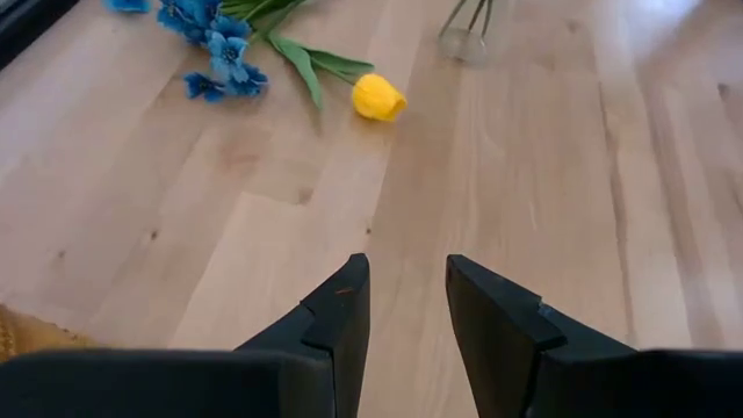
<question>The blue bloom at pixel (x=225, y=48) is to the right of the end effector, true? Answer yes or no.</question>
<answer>No</answer>
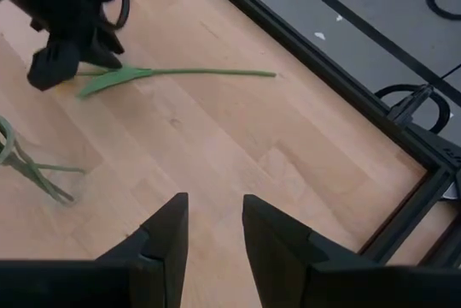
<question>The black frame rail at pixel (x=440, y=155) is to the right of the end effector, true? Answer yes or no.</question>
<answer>Yes</answer>
